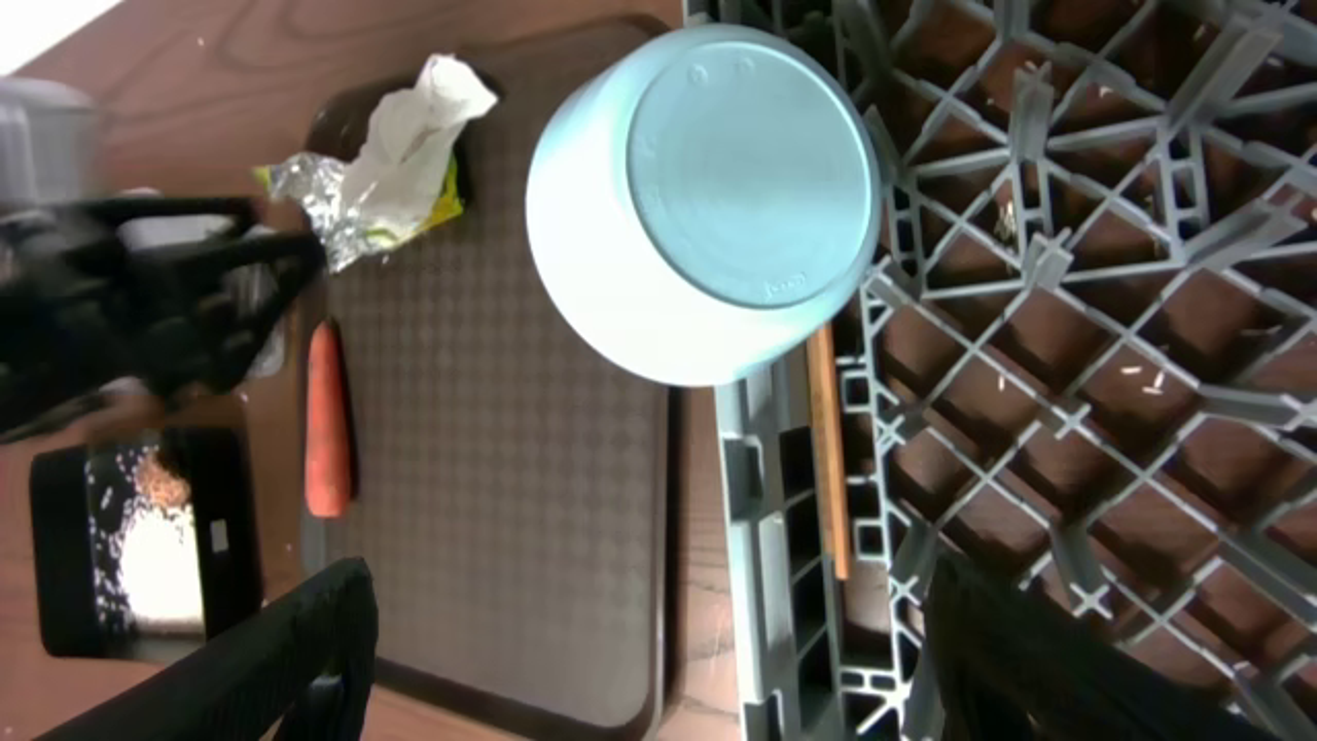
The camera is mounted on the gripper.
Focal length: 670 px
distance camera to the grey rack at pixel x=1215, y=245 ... 21.5 cm
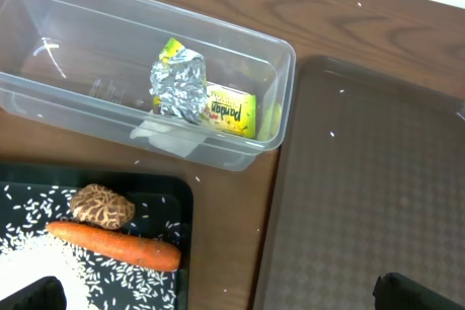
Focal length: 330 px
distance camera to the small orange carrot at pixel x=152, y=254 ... 32.2 cm
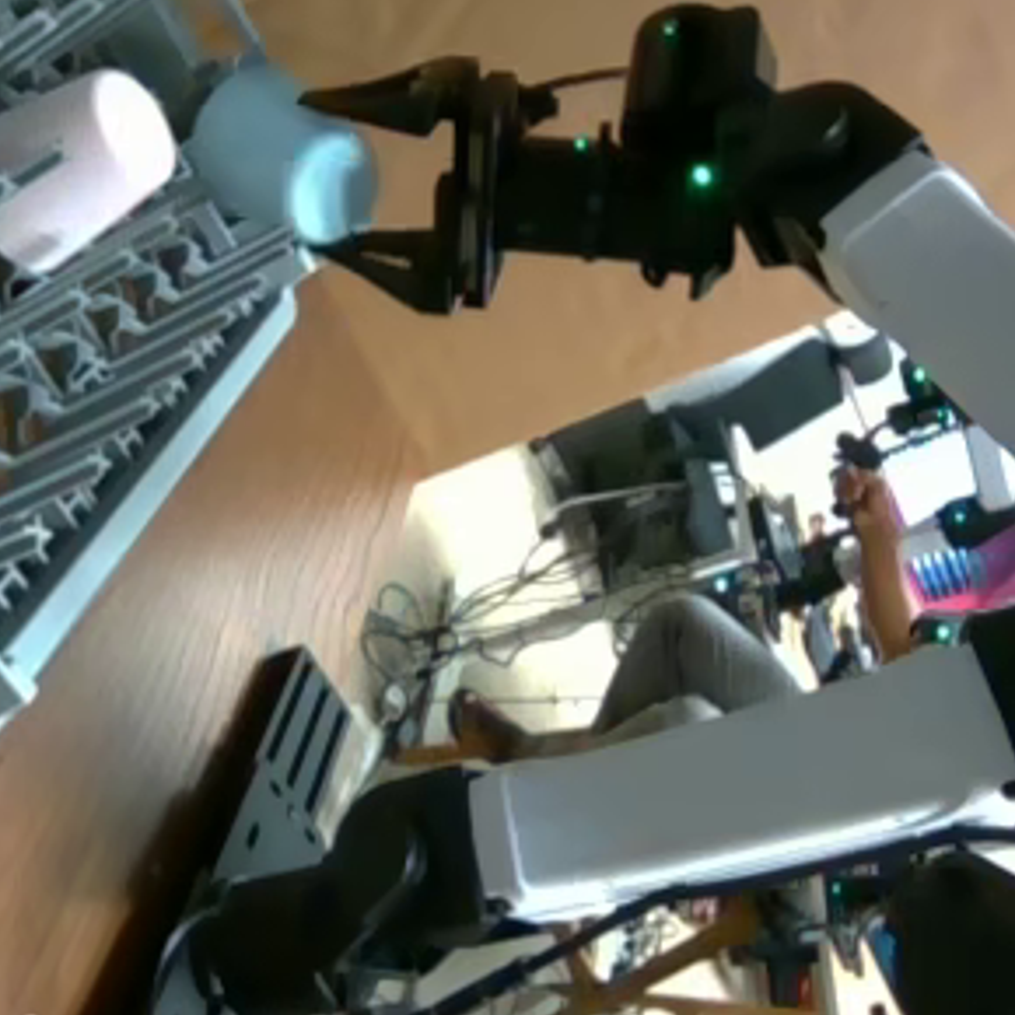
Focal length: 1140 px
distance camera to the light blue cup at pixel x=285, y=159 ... 58.2 cm
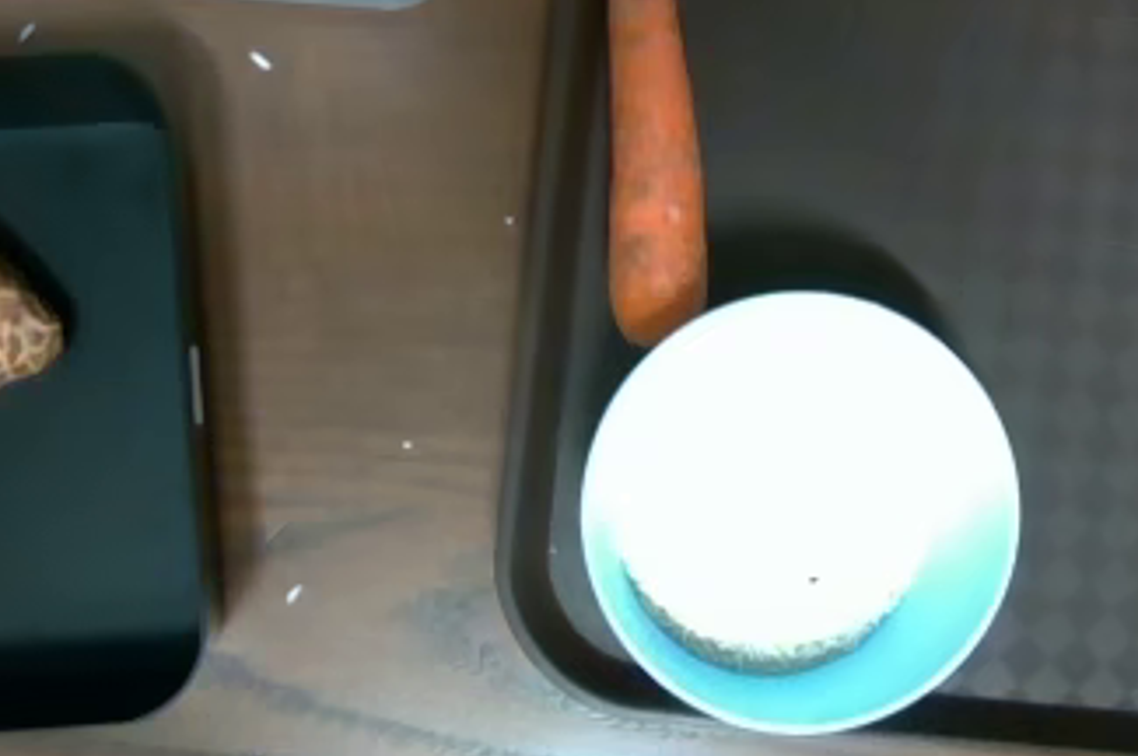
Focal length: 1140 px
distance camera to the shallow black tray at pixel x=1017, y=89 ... 36.0 cm
